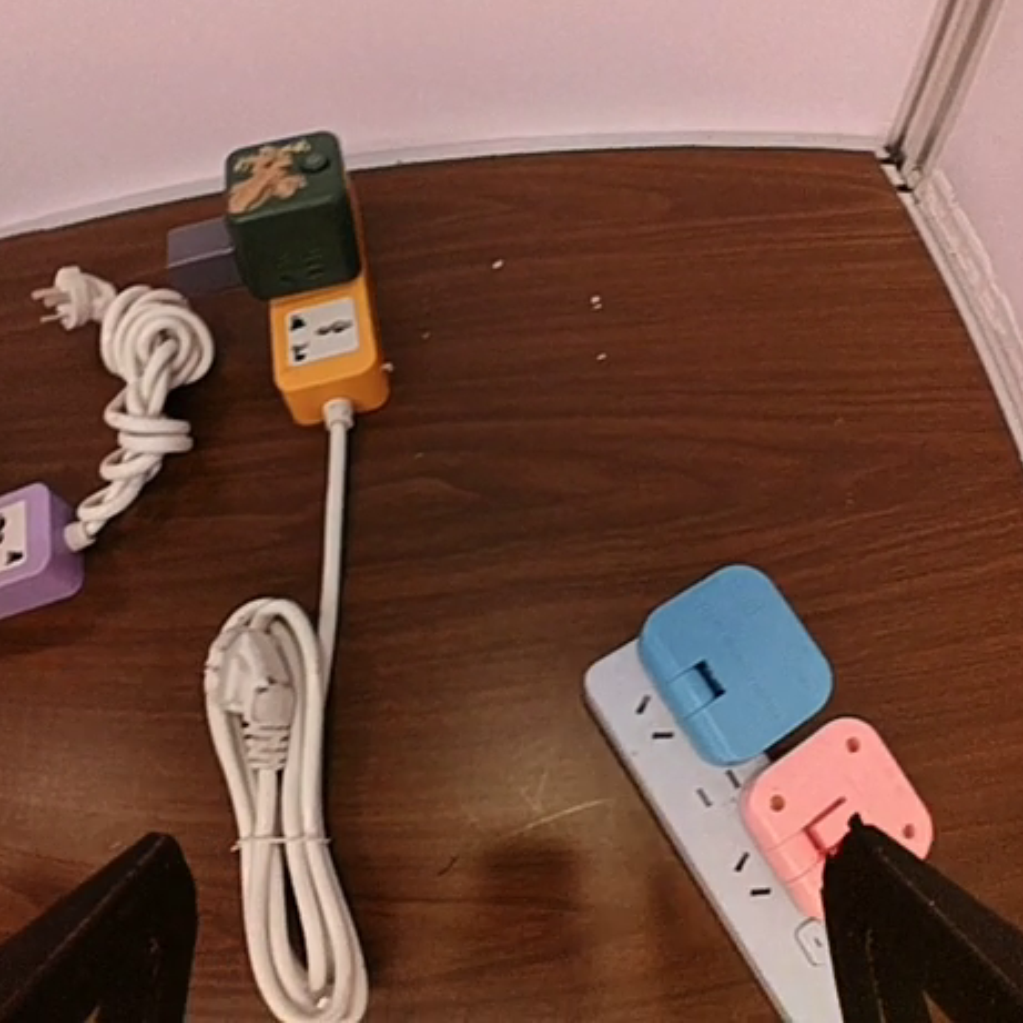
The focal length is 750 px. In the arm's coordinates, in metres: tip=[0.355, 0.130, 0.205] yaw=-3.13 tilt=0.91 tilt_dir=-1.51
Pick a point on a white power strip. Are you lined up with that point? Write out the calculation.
White power strip: pixel (693, 795)
Spot straight below the gripper: (541, 869)
Error right in the image ≈ 0.055 m
Error up in the image ≈ 0.024 m
Image right, in the arm's axes = (cos(yaw), sin(yaw)) = (cos(-3.13), sin(-3.13)) = (-1.000, -0.012)
Image up, in the arm's axes = (-sin(yaw), cos(yaw)) = (0.012, -1.000)
Move = error right × image right + error up × image up = 0.055 × (-1.000, -0.012) + 0.024 × (0.012, -1.000) = (-0.055, -0.025) m
Goal = tip + move = (0.355, 0.130) + (-0.055, -0.025) = (0.300, 0.105) m
Length of the move = √((-0.055)² + (-0.025)²) = 0.060 m
Lined up (within 0.02 m)? 0.060 ≥ 0.02, so no
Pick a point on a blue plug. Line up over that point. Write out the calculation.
Blue plug: pixel (742, 677)
Spot straight below the gripper: (541, 869)
Error right in the image ≈ 0.074 m
Error up in the image ≈ 0.064 m
Image right, in the arm's axes = (cos(yaw), sin(yaw)) = (cos(-3.13), sin(-3.13)) = (-1.000, -0.012)
Image up, in the arm's axes = (-sin(yaw), cos(yaw)) = (0.012, -1.000)
Move = error right × image right + error up × image up = 0.074 × (-1.000, -0.012) + 0.064 × (0.012, -1.000) = (-0.073, -0.065) m
Goal = tip + move = (0.355, 0.130) + (-0.073, -0.065) = (0.282, 0.065) m
Length of the move = √((-0.073)² + (-0.065)²) = 0.098 m
Already lined up (within 0.02 m)? 0.098 ≥ 0.02, so no
